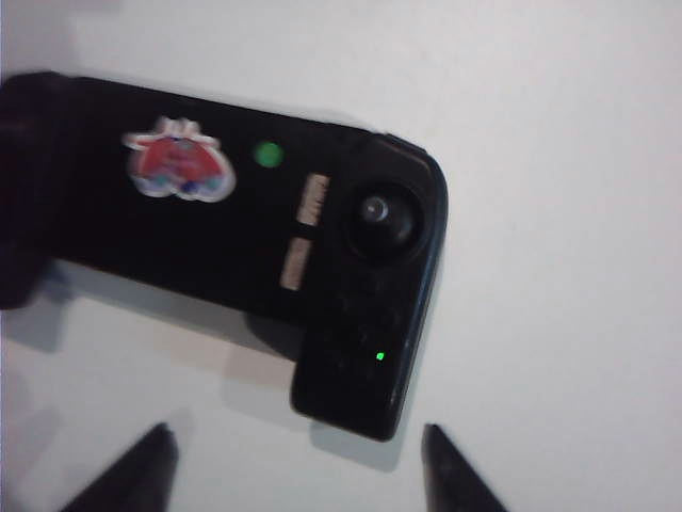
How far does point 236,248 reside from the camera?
0.192 meters

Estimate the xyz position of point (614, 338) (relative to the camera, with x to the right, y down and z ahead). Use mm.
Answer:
(104, 33, 190)

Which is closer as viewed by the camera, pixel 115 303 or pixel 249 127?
pixel 249 127

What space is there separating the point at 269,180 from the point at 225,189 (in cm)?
1.9

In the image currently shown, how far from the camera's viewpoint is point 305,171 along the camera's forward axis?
0.609 ft

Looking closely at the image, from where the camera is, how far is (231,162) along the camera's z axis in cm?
19.3

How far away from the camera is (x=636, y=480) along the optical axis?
7.44 inches

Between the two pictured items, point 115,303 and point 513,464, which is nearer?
point 513,464

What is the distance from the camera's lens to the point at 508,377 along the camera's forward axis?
0.199 m

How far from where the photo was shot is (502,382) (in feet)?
0.654

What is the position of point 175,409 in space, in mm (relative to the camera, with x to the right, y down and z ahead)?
(-83, 75, 235)

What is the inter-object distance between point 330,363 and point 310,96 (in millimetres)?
120

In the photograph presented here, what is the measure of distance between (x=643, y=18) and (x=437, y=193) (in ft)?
0.368

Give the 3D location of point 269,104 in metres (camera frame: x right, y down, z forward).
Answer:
(-0.036, -0.069, 0.223)

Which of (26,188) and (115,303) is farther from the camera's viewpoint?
(115,303)

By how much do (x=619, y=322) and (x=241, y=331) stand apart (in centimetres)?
16.0

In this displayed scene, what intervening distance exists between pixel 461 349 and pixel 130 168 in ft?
0.518

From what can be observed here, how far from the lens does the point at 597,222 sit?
0.191 metres

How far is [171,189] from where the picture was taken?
19.9 centimetres

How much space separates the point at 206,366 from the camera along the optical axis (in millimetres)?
231

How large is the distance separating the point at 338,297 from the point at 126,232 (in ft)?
0.323
